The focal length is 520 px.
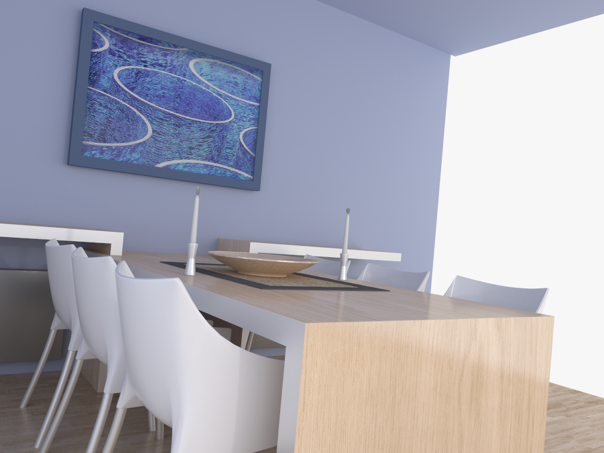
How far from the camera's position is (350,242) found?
13.9ft

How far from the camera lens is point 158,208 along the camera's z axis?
11.0 feet

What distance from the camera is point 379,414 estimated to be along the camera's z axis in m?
1.29

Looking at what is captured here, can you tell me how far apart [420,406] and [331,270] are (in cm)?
182

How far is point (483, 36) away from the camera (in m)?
4.36

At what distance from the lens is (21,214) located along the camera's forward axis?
9.54 ft

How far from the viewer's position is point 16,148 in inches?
113

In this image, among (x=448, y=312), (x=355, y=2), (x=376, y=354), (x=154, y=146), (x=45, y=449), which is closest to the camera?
(x=376, y=354)

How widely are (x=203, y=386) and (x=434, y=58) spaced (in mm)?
4246

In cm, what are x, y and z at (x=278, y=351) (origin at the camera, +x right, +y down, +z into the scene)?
(-18, 93, 389)

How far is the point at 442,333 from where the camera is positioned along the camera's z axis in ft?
4.63

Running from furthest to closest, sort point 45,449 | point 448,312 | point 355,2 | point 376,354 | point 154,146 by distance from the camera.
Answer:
1. point 355,2
2. point 154,146
3. point 45,449
4. point 448,312
5. point 376,354

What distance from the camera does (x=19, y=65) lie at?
2.87 meters

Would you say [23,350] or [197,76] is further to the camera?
[197,76]

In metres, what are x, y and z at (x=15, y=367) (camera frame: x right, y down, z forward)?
(-1.60, 0.79, 2.92)

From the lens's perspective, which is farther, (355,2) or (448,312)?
(355,2)

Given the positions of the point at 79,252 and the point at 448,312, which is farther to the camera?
the point at 79,252

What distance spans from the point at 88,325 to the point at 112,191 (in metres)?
1.61

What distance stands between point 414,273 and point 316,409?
155 cm

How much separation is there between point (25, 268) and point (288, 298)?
2.03 m

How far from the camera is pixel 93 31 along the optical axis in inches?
119

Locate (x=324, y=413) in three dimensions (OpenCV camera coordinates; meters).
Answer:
(0.05, 0.43, 1.19)

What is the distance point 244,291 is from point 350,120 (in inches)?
112
